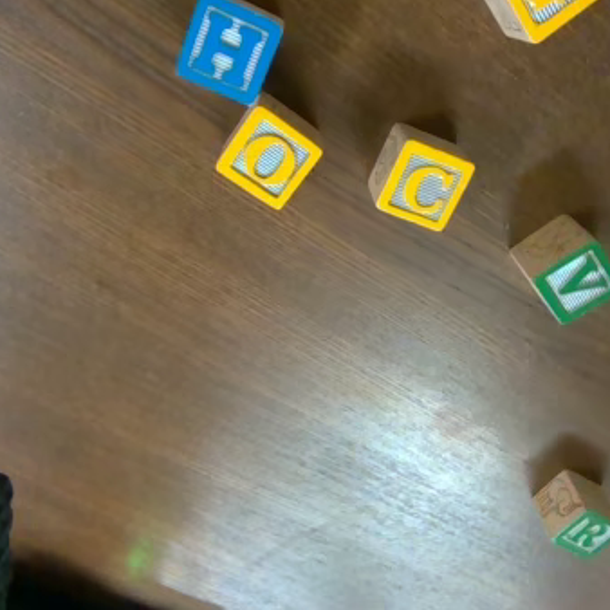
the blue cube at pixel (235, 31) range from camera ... 200 mm
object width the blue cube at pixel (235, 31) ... 29 mm
